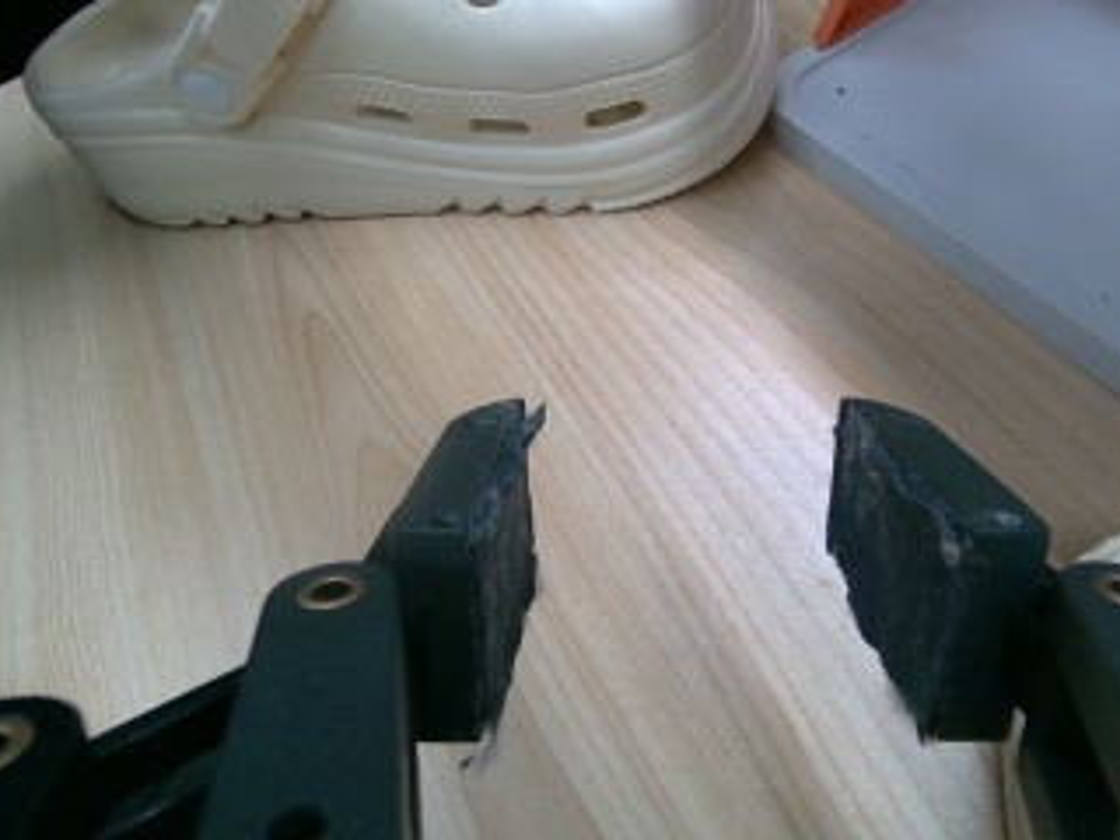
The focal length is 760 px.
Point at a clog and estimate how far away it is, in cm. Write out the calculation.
Position in the image: (239, 110)
Edge pixels: (40, 112), (764, 112)
Size in pixels = 764 - 40 = 724 px
Physical size ≈ 24.0 cm
Depth = focal length × physical size / size in pixels = 760 × 24.0 / 724 = 25.2 cm
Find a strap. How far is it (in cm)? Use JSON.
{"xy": [222, 64], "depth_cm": 22.7}
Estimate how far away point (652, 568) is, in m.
0.181
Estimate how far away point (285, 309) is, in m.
0.253
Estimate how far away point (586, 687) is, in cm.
17.0
